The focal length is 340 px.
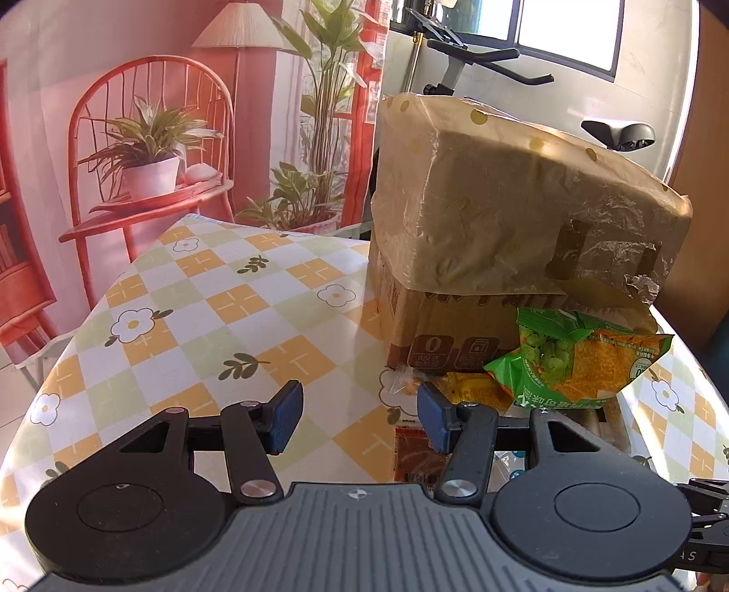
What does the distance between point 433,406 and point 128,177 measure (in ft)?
2.550

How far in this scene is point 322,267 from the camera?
0.436m

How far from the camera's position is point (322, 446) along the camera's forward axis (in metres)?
0.244

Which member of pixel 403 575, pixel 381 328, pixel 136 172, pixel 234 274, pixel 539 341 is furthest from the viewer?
pixel 136 172

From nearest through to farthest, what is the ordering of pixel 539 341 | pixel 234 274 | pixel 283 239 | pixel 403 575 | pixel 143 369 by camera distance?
pixel 403 575 < pixel 539 341 < pixel 143 369 < pixel 234 274 < pixel 283 239

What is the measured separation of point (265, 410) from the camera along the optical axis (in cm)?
10.1

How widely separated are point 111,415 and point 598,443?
324 mm

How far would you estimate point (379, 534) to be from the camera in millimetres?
48

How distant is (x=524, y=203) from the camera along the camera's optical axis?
201 mm

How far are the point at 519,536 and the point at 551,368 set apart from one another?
7.07 inches

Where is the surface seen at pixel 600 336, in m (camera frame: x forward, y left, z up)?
(0.186, -0.162, -0.019)

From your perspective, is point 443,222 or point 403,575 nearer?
point 403,575

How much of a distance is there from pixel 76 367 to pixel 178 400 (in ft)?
0.441

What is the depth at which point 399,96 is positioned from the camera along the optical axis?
225mm

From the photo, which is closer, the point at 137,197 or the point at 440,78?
the point at 137,197

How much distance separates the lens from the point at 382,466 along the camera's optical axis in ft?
0.770

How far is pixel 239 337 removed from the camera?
0.321 m

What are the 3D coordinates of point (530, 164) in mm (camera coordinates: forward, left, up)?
(184, -110, 92)

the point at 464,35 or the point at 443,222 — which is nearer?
the point at 443,222

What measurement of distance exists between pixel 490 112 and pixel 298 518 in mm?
219

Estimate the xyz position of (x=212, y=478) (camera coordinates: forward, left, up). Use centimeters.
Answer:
(20.4, 10.4, -12.1)

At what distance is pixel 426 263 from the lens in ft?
0.760

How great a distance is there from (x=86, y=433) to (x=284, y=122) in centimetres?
83.9
